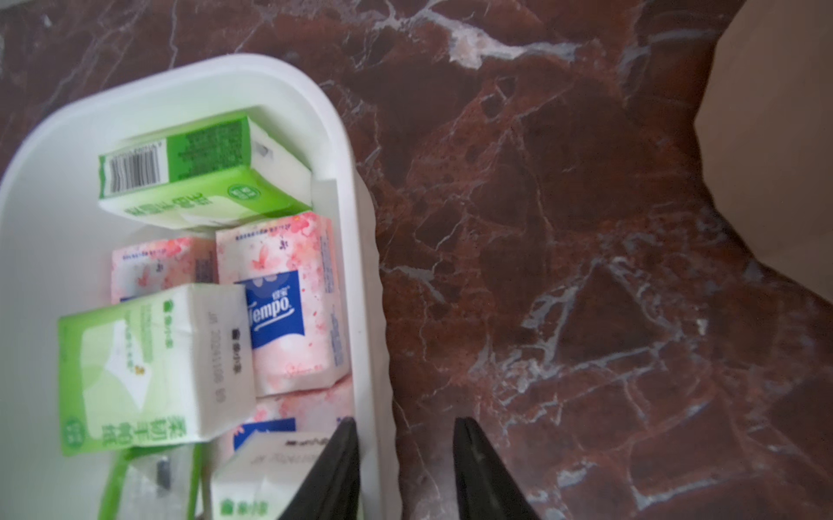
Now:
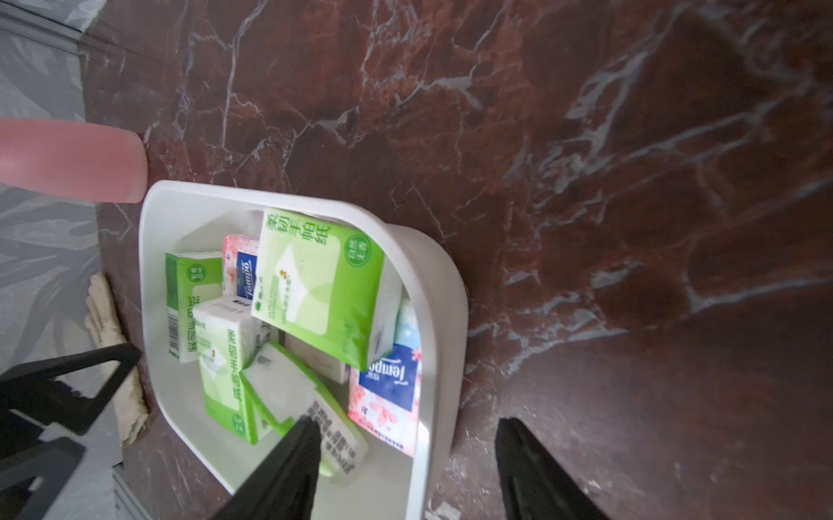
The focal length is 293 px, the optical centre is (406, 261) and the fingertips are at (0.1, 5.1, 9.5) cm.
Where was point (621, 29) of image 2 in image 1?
[557, 265]
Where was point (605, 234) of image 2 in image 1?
[564, 435]
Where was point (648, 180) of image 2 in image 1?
[591, 390]
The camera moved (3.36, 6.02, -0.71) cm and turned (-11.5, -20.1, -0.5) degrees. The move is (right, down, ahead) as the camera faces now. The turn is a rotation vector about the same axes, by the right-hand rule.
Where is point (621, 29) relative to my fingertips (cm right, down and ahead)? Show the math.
In image 1: (557, 265)
Lens distortion: small, but non-square pixels can throw off triangulation
Depth by eye ≈ 11.1 cm
Right of the camera ≈ 8.2 cm
Down from the camera ≈ -8.2 cm
Offset = (right, down, depth) − fingertips = (8.2, -8.2, 11.1) − (0.1, 5.1, 9.5) = (8.1, -13.3, 1.6) cm
Between the fingers? no
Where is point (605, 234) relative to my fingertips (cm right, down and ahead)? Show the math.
In image 1: (564, 435)
Lens distortion: small
With the camera's turn undone = (564, 435) rotated by (11.5, 20.1, 0.5) degrees = (703, 402)
Parallax in y = 402 − 234 = 168 px
Pixels from centre = 402 − 261 = 141 px
Depth = (focal length × move down − pixels from centre × move ahead) ÷ parallax = (293 × 6.02 − 141 × (-0.71)) ÷ 168 = (1763.86 − (-100.11)) ÷ 168 = 1863.97 ÷ 168 = 11.1 cm
Right of the camera = (x − centre x) × depth ÷ focal length = (605 − 406) × 11.1 ÷ 293 = 7.5 cm
Down from the camera = (y − centre y) × depth ÷ focal length = (234 − 261) × 11.1 ÷ 293 = -1.0 cm
Offset = (right, down, depth) − fingertips = (7.5, -1.0, 11.1) − (0.1, 5.1, 9.5) = (7.4, -6.1, 1.6) cm
Between the fingers? no
